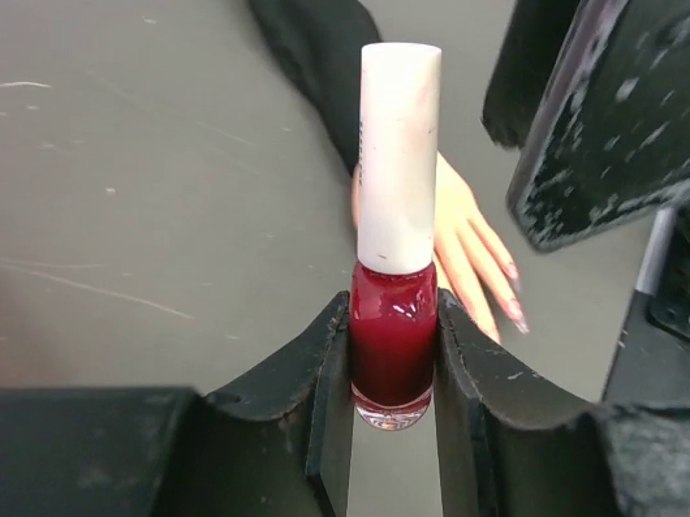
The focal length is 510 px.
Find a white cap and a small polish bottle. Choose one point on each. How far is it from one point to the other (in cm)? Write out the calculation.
White cap: pixel (400, 72), depth ~ 8.4 cm
Small polish bottle: pixel (393, 314), depth ~ 10.6 cm
Gap across the image ~ 4.3 cm
Depth gap = 10.6 - 8.4 = 2.2 cm
Straight-line distance = sqrt(gap across the image**2 + depth gap**2) = sqrt(4.3**2 + 2.2**2) = 4.8 cm
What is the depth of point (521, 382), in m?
0.08
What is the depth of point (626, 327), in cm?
36.8
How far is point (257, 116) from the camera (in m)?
0.42
